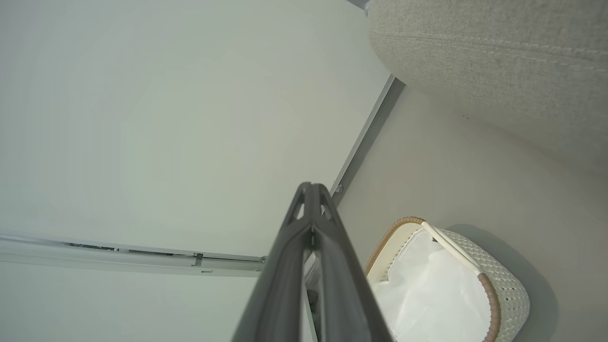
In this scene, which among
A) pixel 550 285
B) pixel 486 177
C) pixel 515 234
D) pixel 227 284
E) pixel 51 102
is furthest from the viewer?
pixel 227 284

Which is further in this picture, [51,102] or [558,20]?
[51,102]

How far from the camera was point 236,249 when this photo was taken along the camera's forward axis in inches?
37.41

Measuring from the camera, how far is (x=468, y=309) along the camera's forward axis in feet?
1.253

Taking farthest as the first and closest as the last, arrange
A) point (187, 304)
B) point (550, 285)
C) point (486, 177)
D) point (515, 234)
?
point (187, 304)
point (486, 177)
point (515, 234)
point (550, 285)

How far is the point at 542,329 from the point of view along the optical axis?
325 millimetres

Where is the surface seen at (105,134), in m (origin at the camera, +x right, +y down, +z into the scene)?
(-0.532, -0.095, 0.611)

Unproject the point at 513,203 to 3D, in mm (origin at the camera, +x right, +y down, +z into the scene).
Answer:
(370, 60, 402)

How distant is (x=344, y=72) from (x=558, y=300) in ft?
2.065

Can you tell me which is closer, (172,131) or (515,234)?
(515,234)

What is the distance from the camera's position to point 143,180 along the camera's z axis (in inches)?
27.80

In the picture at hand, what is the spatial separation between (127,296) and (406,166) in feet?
2.945

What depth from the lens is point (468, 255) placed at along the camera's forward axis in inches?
12.62

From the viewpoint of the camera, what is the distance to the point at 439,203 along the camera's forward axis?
53.8cm

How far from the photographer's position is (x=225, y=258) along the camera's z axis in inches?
37.89

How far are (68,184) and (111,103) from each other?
0.309m

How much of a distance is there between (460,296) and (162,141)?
0.785 m

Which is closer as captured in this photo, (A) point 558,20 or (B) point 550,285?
(A) point 558,20

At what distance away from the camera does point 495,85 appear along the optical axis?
188mm

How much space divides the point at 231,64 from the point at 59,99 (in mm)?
428

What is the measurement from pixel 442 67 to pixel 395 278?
1.425ft

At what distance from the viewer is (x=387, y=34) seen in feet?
1.018

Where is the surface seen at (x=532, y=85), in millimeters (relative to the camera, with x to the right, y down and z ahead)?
(160, -59, 156)
